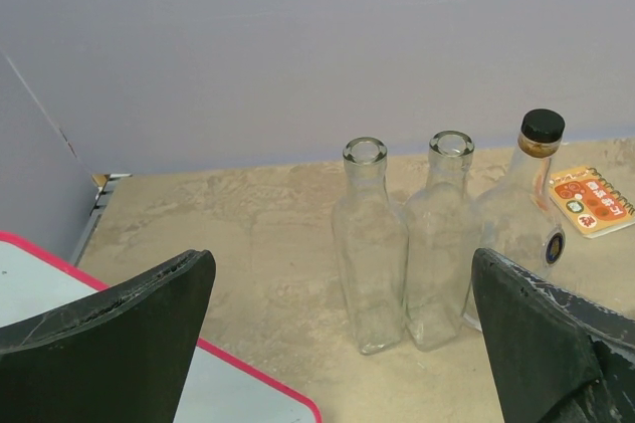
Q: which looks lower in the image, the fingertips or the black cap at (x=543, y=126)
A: the fingertips
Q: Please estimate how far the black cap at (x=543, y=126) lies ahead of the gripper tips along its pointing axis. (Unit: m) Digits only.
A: 0.154
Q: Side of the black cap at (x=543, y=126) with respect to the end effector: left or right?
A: right
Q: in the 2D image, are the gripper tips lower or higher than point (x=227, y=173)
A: lower
